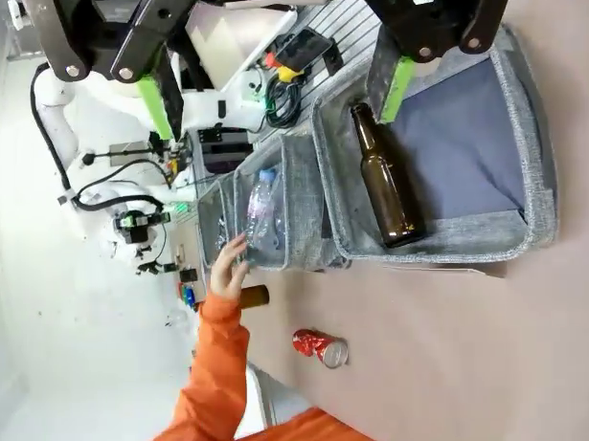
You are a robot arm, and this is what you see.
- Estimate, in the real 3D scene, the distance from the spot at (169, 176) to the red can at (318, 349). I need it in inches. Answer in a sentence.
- The distance of the spot at (169, 176) from the red can at (318, 349) is about 83.1 in.
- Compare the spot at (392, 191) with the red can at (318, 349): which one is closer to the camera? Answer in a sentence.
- Of the spot at (392, 191) and the red can at (318, 349), the one in front from the camera's view is the spot at (392, 191).
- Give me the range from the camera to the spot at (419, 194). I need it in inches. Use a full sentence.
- The camera's distance to the spot at (419, 194) comes out to 16.4 in.
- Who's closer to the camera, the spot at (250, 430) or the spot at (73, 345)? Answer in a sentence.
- The spot at (250, 430) and the spot at (73, 345) differ in depth, and the closer of them is the spot at (250, 430).
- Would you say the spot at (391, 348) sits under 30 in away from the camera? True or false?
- true
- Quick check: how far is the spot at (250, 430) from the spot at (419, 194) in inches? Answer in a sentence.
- Taking depth into account, the spot at (250, 430) and the spot at (419, 194) are 47.5 in apart.
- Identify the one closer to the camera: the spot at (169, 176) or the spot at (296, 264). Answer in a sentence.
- Of the spot at (169, 176) and the spot at (296, 264), nearest the camera position is the spot at (296, 264).
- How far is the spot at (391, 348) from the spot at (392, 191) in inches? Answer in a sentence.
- The spot at (392, 191) lies at a distance from the spot at (391, 348) of about 9.7 in.
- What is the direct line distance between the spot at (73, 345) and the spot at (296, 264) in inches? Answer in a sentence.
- The straight-line distance between the spot at (73, 345) and the spot at (296, 264) is 129.8 in.
